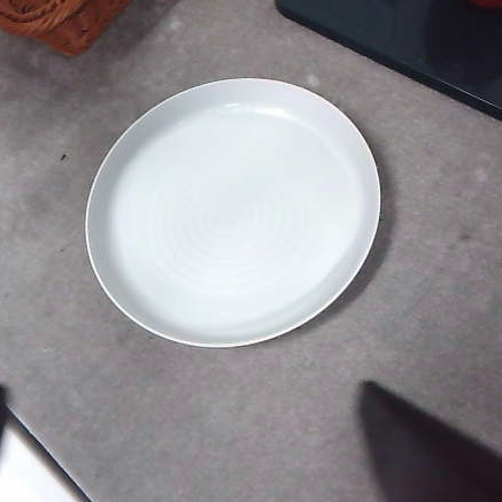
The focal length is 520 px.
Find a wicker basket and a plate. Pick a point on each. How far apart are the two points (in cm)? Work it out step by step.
Wicker basket: pixel (67, 23), depth ≈ 38.4 cm
Plate: pixel (233, 207), depth ≈ 33.8 cm
Gap in the image plane ≈ 18.5 cm
Depth gap = 38.4 - 33.8 = 4.6 cm
Straight-line distance = √(gap in the image plane² + depth gap²) = √(18.5² + 4.6²) = 19.1 cm
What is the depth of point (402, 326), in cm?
28.9
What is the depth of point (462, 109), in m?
0.323
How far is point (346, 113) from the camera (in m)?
0.343
